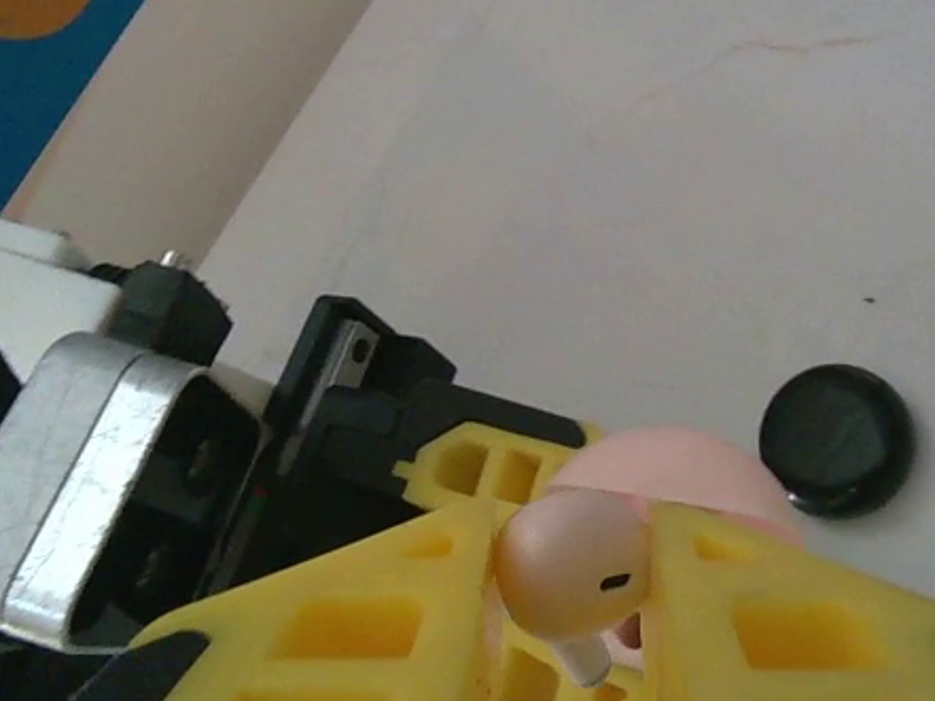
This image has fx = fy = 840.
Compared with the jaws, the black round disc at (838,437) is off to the right.
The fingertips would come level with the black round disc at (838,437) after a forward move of 5 inches.
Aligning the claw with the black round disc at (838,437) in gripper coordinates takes 3 inches right and 4 inches down.
